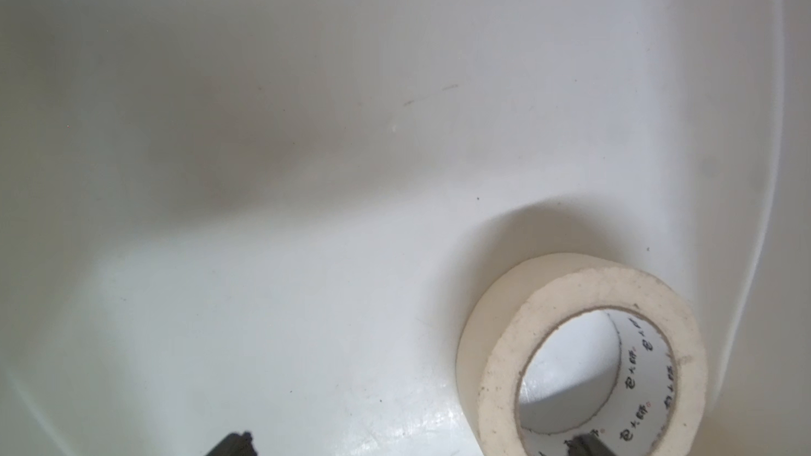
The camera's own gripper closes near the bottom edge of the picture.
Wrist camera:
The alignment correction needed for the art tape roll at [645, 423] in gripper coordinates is 4.7 in right and 2.8 in down.
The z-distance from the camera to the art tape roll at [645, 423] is 7.3 in.
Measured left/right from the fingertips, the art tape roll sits 4.7 in right.
